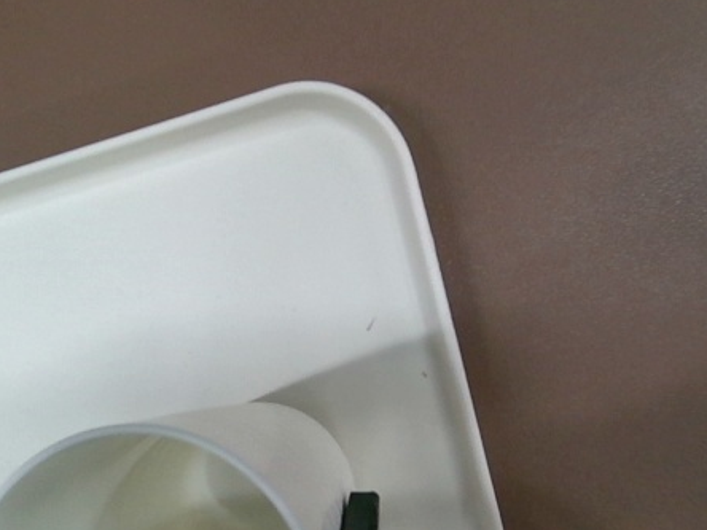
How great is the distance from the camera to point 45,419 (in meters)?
0.209

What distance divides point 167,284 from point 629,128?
0.495 feet

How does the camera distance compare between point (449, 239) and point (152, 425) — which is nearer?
point (152, 425)

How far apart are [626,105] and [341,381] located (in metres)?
0.119

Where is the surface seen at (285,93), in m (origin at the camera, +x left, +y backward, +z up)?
(0.020, -0.187, 0.051)

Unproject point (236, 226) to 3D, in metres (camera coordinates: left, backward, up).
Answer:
(0.037, -0.198, 0.012)

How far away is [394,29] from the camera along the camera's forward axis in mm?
195

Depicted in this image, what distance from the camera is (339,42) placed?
7.78 inches

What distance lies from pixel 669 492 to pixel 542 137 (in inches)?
4.44

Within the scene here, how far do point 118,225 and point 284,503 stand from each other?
12.3 cm

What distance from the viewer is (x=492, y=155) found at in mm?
188

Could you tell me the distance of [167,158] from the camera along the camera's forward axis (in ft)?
0.664

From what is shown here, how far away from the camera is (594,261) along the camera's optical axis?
0.594ft

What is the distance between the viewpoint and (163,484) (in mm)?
190

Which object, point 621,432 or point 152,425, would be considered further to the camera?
point 621,432

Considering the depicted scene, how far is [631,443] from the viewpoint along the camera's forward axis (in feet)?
0.581

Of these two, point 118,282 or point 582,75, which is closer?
point 582,75

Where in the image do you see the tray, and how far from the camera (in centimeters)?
[188, 268], 20.1 centimeters
